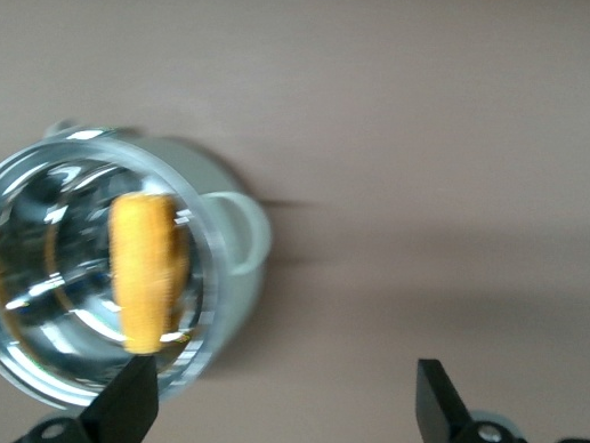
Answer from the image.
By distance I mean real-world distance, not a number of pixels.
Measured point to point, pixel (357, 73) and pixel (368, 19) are 5.4 centimeters apart.
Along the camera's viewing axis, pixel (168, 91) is 47.8 centimeters out.
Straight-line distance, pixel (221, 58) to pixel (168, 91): 6.9 centimeters.
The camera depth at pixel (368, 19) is 43.5 centimeters.
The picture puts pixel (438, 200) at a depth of 44.9 centimeters.
